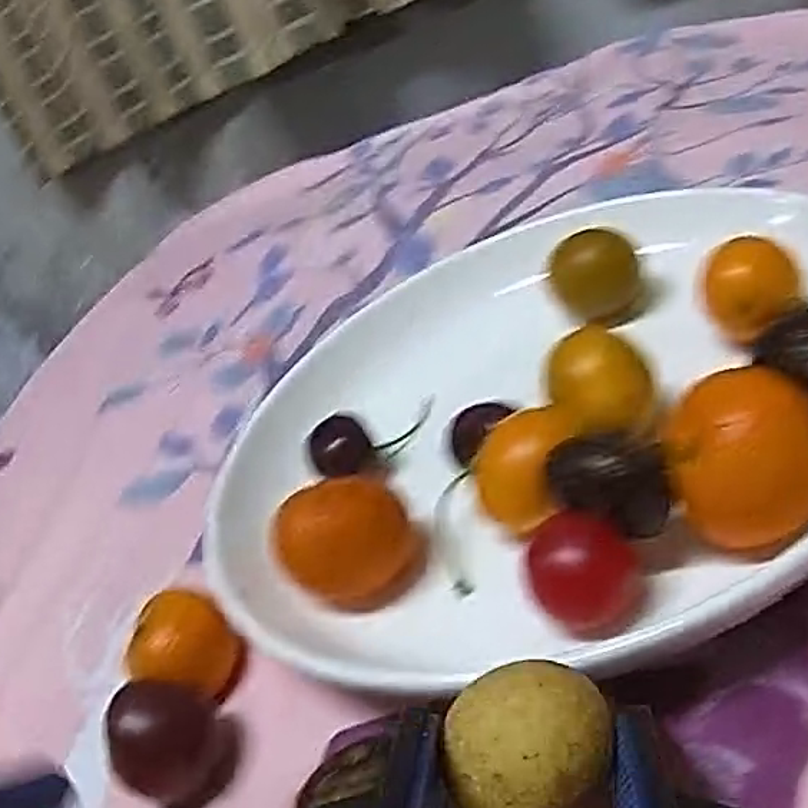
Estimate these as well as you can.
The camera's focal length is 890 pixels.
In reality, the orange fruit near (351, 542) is 41 mm wide.
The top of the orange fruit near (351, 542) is 41 mm above the table.
